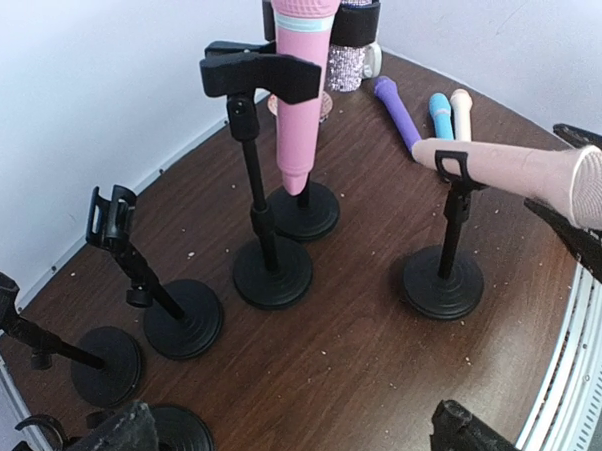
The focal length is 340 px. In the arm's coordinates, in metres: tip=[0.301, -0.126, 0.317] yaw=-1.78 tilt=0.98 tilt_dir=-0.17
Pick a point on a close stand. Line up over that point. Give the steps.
Close stand: at (443, 280)
Spot straight below the gripper: (308, 434)
Offset right in the picture ≈ 0.178 m
Offset up in the picture ≈ 0.177 m
Picture right, in the arm's axes = (cos(yaw), sin(yaw)) = (cos(-1.78), sin(-1.78)) = (-0.208, -0.978)
Picture up, in the arm's axes = (-sin(yaw), cos(yaw)) = (0.978, -0.208)
Move = offset right × picture right + offset up × picture up = 0.178 × (-0.208, -0.978) + 0.177 × (0.978, -0.208) = (0.136, -0.211) m
Goal = tip + move = (0.301, -0.126) + (0.136, -0.211) = (0.437, -0.337) m
Length of the move = √(0.136² + (-0.211)²) = 0.251 m
Already lined up (within 0.02 m)? 0.251 ≥ 0.02, so no
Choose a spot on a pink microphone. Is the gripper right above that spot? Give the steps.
Pink microphone: at (303, 20)
Spot straight below the gripper: (308, 434)
Offset right in the picture ≈ 0.008 m
Offset up in the picture ≈ 0.190 m
Picture right, in the arm's axes = (cos(yaw), sin(yaw)) = (cos(-1.78), sin(-1.78)) = (-0.208, -0.978)
Picture up, in the arm's axes = (-sin(yaw), cos(yaw)) = (0.978, -0.208)
Move = offset right × picture right + offset up × picture up = 0.008 × (-0.208, -0.978) + 0.190 × (0.978, -0.208) = (0.184, -0.047) m
Goal = tip + move = (0.301, -0.126) + (0.184, -0.047) = (0.485, -0.173) m
Length of the move = √(0.184² + (-0.047)²) = 0.190 m
Lined up (within 0.02 m)? 0.190 ≥ 0.02, so no
